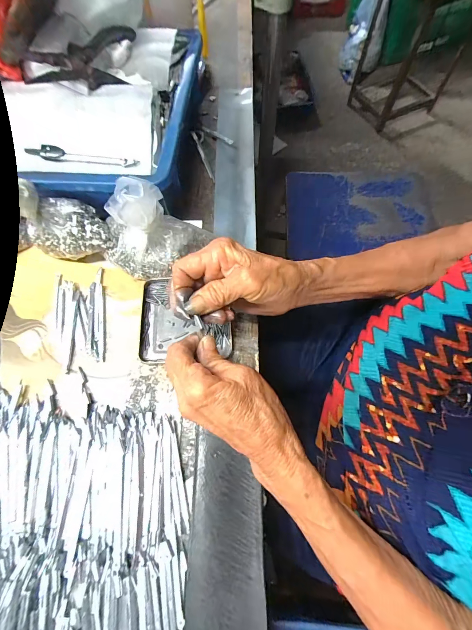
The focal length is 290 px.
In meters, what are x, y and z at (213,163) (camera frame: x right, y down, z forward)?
(-0.033, -0.216, 0.413)

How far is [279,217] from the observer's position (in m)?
1.15

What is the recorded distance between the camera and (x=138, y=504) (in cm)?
24.3

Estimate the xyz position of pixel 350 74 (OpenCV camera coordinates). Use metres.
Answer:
(0.591, -1.238, 1.487)

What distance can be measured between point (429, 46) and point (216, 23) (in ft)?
5.01

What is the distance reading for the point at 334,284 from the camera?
26.8 centimetres

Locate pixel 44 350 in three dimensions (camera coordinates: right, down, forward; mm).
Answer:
(-208, 39, 314)

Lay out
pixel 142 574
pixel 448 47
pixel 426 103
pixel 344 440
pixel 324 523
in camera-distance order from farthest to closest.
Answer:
pixel 448 47
pixel 426 103
pixel 344 440
pixel 142 574
pixel 324 523

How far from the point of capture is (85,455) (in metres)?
0.26

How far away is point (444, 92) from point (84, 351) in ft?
5.89

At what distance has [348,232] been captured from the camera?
985 mm

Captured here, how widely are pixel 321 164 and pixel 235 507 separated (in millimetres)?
1425

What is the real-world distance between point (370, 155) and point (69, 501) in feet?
5.03

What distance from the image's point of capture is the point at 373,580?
18.5 cm

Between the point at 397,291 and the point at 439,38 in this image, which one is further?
the point at 439,38

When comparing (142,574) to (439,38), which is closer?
(142,574)

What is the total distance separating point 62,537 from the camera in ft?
0.77

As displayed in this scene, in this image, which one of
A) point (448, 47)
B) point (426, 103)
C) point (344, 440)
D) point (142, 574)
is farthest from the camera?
point (448, 47)

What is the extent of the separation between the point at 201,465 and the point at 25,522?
15.3cm

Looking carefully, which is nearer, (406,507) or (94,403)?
(406,507)

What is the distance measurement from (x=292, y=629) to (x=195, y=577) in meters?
0.16

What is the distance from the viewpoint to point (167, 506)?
245 millimetres

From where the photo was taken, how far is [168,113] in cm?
33.6
